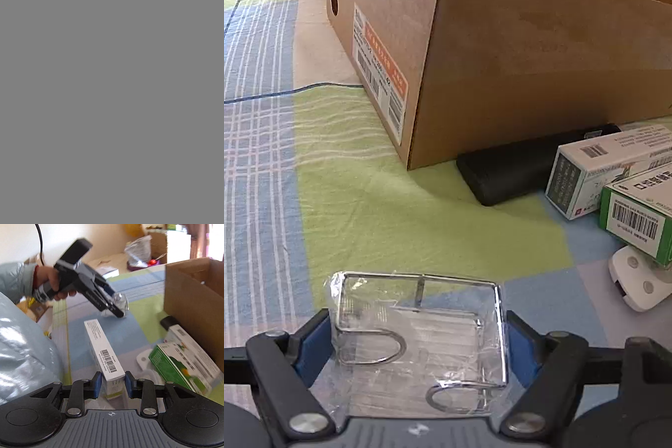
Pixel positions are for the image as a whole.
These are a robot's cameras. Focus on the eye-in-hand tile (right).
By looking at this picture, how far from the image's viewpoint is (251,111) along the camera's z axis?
23.0cm

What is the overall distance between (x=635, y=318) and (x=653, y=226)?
0.056 m

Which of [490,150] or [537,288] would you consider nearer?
[537,288]

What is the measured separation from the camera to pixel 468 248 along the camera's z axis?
20.4 centimetres

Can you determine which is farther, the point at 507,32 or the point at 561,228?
the point at 561,228

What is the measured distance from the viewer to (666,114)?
1.097 ft

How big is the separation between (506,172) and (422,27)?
10.9cm

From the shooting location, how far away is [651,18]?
186mm

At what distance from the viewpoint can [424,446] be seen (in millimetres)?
54

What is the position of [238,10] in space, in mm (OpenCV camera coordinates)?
(-219, -231, 301)

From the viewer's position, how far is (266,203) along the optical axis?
19.4 centimetres

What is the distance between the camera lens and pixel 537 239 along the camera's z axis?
0.712 ft

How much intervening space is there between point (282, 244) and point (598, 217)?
197 mm

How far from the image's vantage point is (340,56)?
277mm

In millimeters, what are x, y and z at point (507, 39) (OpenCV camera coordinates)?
(30, -89, 164)

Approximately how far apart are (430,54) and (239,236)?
0.137 m

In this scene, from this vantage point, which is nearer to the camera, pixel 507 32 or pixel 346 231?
pixel 507 32

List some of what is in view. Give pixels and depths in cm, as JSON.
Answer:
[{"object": "green box", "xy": [669, 208], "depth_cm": 18.7}, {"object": "cardboard box", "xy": [550, 34], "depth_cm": 17.1}, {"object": "long white box", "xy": [615, 163], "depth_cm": 21.1}, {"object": "black case", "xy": [500, 169], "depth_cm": 23.1}]
